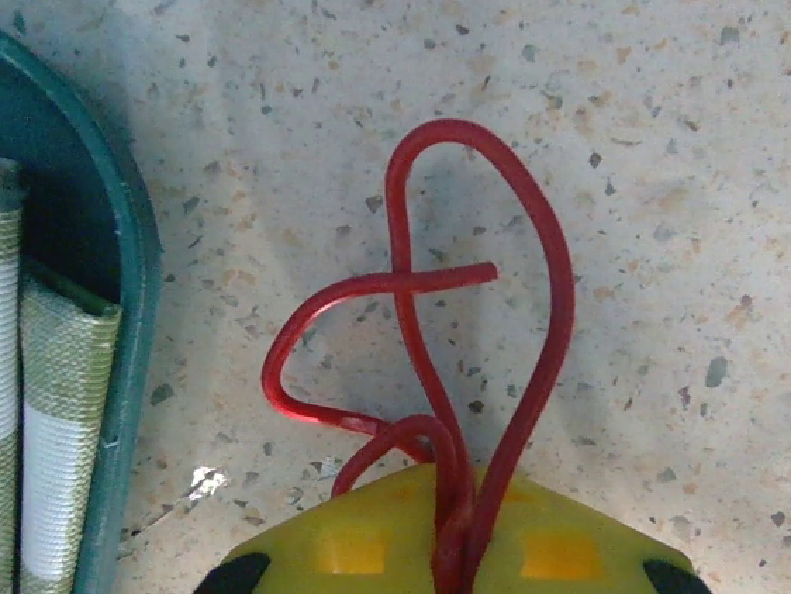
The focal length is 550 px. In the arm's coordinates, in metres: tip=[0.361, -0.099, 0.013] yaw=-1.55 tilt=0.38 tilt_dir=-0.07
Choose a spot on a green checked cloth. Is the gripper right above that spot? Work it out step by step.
Green checked cloth: pixel (52, 439)
Going straight down, the gripper lands at: (453, 492)
Gap right in the picture ~ -0.056 m
Gap up in the picture ~ 0.016 m
Picture right, in the arm's axes = (cos(yaw), sin(yaw)) = (cos(-1.55), sin(-1.55)) = (0.021, -1.000)
Picture up, in the arm's axes = (-sin(yaw), cos(yaw)) = (1.000, 0.021)
Move = gap right * picture right + gap up * picture up = -0.056 * (0.021, -1.000) + 0.016 * (1.000, 0.021) = (0.015, 0.056) m
Target = tip + move = (0.361, -0.099) + (0.015, 0.056) = (0.376, -0.043) m
Distance to move = sqrt(0.015**2 + 0.056**2) = 0.058 m
Lined up (within 0.02 m)? 0.058 >= 0.02, so no
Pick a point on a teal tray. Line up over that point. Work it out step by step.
Teal tray: pixel (137, 327)
Going straight down, the gripper lands at: (453, 492)
Gap right in the picture ~ -0.045 m
Gap up in the picture ~ 0.031 m
Picture right, in the arm's axes = (cos(yaw), sin(yaw)) = (cos(-1.55), sin(-1.55)) = (0.021, -1.000)
Picture up, in the arm's axes = (-sin(yaw), cos(yaw)) = (1.000, 0.021)
Move = gap right * picture right + gap up * picture up = -0.045 * (0.021, -1.000) + 0.031 * (1.000, 0.021) = (0.030, 0.046) m
Target = tip + move = (0.361, -0.099) + (0.030, 0.046) = (0.391, -0.053) m
Distance to move = sqrt(0.030**2 + 0.046**2) = 0.055 m
Lined up before the move (within 0.02 m)? 0.055 >= 0.02, so no
